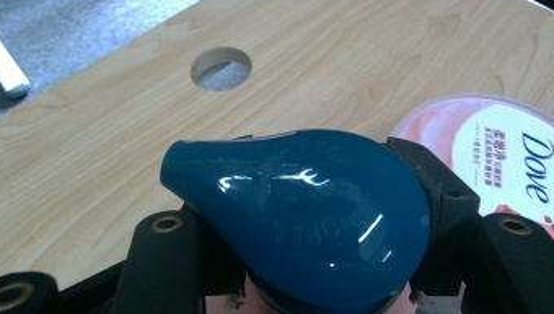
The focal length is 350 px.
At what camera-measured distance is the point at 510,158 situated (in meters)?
0.150

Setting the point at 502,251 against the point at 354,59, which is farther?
the point at 354,59

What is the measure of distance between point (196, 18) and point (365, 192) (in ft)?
0.991

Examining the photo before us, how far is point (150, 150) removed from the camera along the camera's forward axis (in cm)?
25.1

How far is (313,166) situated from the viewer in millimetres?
72

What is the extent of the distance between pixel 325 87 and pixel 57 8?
4.889 feet

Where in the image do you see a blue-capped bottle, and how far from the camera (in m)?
[308, 220], 0.068 m

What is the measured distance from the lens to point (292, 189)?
0.070 meters

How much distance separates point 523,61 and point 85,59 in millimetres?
1276

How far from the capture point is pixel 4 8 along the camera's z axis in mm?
1381

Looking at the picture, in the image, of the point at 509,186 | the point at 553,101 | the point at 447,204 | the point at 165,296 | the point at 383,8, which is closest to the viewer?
the point at 165,296

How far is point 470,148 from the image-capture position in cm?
15.4

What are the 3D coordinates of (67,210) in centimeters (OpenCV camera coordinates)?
(-13.4, 3.4, 23.0)

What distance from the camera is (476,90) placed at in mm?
264

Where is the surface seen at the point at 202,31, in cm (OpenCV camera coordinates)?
(-6.5, -11.1, 31.4)

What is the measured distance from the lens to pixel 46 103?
28.0 centimetres

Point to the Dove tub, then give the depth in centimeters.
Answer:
(528, 179), 14.5 centimeters

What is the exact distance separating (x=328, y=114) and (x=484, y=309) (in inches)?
7.92
